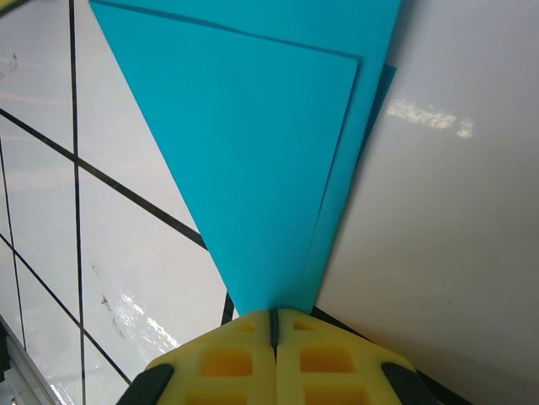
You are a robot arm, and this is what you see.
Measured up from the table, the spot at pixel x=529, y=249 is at 0.000m.
